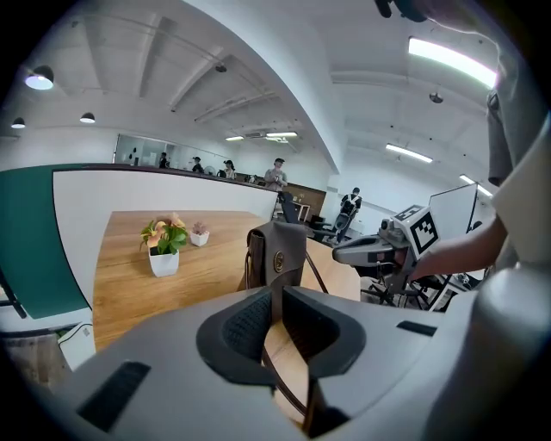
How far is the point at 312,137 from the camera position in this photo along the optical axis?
2.252 m

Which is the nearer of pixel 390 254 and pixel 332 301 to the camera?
pixel 332 301

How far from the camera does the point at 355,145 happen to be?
3.633 meters

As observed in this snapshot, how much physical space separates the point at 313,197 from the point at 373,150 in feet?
8.804

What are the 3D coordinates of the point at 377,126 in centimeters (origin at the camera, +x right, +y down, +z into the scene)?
(270.8, -251.2, 246.5)

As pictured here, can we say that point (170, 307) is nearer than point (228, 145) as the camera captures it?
Yes

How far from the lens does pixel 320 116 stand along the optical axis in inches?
73.49

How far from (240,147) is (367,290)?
709.0cm

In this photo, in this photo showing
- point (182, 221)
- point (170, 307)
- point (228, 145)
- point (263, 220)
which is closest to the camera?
point (170, 307)

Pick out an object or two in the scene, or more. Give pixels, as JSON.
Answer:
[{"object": "thin brown shoulder strap", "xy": [317, 275]}]

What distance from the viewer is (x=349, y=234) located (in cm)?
393.5

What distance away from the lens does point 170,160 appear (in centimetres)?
438.2

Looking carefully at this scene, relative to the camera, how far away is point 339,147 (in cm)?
316.1

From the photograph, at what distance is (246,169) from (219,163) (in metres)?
1.565

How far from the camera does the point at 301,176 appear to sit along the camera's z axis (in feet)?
15.856

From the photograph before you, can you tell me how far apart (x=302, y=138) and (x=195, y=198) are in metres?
4.836

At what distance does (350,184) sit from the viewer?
3.909 m

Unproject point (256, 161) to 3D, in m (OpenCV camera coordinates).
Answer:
(-0.901, -2.726, 5.658)
